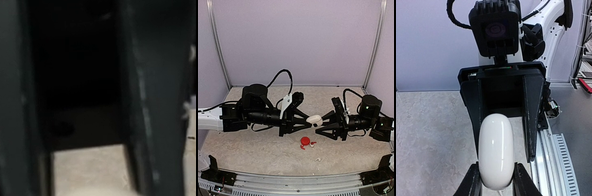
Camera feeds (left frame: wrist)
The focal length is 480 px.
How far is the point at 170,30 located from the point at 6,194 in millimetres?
56

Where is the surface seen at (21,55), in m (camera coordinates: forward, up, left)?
(0.115, 0.010, 0.018)

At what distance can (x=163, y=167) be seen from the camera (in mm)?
100

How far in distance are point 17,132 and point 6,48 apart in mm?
23

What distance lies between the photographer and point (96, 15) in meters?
0.14

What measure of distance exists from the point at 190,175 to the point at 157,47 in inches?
20.35

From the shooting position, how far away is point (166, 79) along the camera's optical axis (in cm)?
11.1

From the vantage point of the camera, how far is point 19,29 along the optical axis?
11.9cm

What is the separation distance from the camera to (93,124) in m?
0.17

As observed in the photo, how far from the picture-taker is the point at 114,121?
0.540ft

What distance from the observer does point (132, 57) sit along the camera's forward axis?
114 millimetres

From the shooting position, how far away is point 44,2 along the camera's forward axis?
0.13 meters

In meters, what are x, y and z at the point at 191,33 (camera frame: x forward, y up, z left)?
(0.120, 0.016, -0.023)

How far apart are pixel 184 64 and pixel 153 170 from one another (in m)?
0.03

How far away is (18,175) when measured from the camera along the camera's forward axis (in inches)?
3.93

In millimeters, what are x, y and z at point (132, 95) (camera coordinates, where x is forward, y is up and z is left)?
(110, 0, -8)
